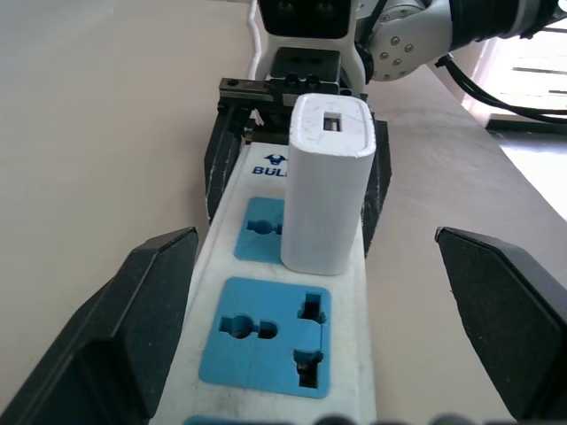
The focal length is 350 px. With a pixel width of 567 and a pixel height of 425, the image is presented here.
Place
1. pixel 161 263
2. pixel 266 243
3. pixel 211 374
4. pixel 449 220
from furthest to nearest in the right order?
pixel 449 220 > pixel 266 243 > pixel 211 374 > pixel 161 263

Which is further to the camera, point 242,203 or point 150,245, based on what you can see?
point 242,203

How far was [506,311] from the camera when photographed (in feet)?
0.236

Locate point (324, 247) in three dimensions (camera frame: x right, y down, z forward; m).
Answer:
(0.014, 0.011, 0.117)

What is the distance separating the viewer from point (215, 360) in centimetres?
10.0

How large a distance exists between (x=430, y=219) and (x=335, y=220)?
0.129 metres

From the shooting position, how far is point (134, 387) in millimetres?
64

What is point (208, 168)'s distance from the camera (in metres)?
0.179

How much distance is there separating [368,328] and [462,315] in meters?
0.031

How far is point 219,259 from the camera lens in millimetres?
129

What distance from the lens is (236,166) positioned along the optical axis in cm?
17.2

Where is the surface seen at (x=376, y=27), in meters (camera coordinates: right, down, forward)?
(0.064, -0.127, 0.238)

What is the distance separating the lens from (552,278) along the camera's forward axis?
0.069 meters

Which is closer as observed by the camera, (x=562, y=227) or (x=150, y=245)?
(x=150, y=245)

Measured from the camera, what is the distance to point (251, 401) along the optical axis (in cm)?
9.4

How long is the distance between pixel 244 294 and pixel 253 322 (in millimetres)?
11

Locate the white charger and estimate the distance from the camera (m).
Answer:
(328, 181), 0.103 m

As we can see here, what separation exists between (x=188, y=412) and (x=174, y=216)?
4.80 inches
